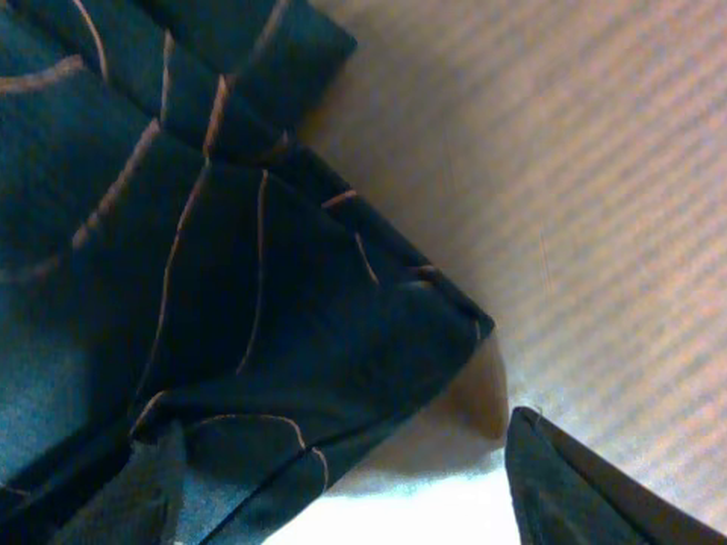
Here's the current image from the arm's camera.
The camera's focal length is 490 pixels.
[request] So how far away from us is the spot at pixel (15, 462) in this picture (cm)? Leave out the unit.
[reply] 8.8
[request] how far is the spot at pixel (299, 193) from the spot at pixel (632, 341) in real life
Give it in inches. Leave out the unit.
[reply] 2.9
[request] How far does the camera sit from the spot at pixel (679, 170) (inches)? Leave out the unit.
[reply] 3.9
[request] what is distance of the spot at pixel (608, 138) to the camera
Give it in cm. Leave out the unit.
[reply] 9.7
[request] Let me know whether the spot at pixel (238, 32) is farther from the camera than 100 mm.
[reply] No.
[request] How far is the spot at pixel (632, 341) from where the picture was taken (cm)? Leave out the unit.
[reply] 10.2
